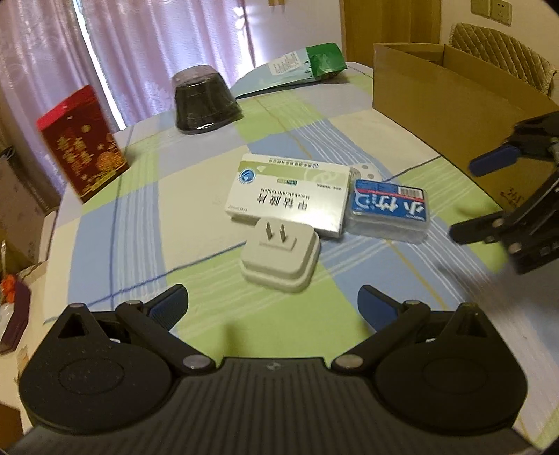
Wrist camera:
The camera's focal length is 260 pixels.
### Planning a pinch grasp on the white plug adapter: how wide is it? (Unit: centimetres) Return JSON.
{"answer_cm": 6}

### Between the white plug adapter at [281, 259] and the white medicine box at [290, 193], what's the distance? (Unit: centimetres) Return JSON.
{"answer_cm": 7}

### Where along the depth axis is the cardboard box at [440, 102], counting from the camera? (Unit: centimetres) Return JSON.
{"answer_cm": 27}

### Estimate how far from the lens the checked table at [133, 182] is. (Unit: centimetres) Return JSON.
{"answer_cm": 36}

